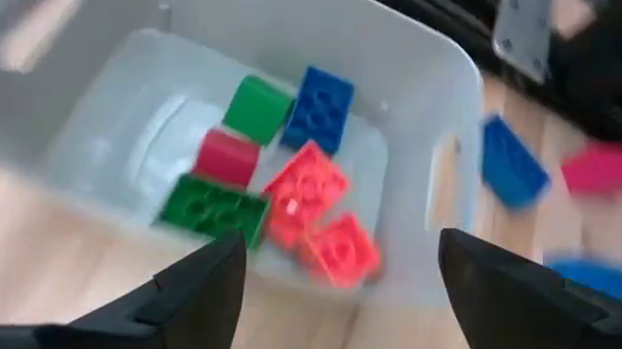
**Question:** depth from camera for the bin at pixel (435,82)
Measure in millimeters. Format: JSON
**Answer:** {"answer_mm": 216}

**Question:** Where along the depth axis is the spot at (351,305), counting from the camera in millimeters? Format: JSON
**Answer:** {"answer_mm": 214}

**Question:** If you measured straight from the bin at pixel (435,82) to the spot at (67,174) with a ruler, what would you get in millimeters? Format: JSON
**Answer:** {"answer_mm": 196}

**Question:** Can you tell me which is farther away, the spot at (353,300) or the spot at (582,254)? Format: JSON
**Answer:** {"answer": "spot at (582,254)"}

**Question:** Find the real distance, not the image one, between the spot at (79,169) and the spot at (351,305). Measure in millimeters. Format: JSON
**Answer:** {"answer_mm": 157}

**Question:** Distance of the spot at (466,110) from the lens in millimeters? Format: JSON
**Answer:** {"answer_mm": 200}

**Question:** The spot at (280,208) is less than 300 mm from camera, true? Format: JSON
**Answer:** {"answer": true}

